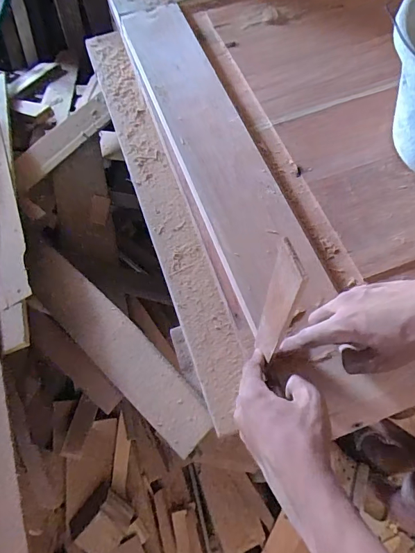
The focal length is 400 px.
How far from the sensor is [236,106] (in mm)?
588

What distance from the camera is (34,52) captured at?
49.49 inches

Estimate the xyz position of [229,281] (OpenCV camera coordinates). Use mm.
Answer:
(26, 5, 481)

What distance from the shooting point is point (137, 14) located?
2.248 ft

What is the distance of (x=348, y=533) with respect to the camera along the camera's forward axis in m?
0.263

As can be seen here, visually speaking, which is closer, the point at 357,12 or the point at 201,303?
the point at 201,303

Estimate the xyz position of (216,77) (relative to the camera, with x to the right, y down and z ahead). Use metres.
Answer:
(0.013, -0.306, 0.616)

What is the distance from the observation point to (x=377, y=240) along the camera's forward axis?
0.484 meters

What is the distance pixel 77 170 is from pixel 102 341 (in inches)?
16.73

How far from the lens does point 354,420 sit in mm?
390

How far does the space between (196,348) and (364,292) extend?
0.239 meters

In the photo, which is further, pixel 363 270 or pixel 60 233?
pixel 60 233

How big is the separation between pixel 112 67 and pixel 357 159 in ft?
1.724

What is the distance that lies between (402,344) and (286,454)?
134 mm

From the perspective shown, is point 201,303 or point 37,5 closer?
point 201,303

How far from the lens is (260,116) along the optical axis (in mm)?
584

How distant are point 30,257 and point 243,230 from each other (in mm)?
348

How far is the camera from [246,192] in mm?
511

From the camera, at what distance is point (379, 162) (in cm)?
53.3

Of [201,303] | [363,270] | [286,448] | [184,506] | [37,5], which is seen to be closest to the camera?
[286,448]

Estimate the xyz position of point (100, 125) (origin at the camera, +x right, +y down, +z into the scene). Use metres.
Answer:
(-0.231, -0.327, 0.867)

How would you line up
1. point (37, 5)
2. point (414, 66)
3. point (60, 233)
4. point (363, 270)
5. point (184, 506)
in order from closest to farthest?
point (414, 66) < point (363, 270) < point (60, 233) < point (184, 506) < point (37, 5)

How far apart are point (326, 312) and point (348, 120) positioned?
12.96 inches
